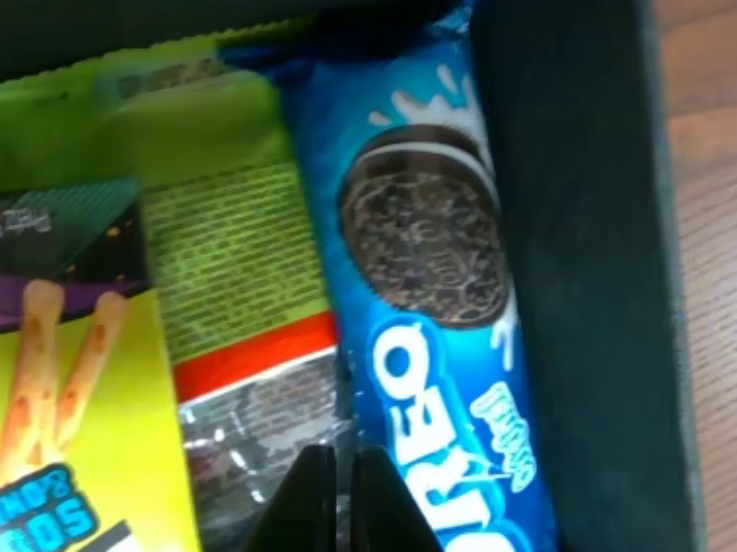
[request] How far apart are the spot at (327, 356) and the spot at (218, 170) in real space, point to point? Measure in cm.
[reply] About 4.8 centimeters, straight-line.
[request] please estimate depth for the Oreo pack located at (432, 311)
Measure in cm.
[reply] Estimated at 13.1 centimeters.
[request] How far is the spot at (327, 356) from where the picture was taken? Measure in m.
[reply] Maybe 0.143 meters.
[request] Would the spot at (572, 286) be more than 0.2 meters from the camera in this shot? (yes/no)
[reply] No
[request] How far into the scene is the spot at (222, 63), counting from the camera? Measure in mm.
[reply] It's roughly 121 millimeters from the lens.
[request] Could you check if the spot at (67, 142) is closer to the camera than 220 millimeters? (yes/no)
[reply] Yes
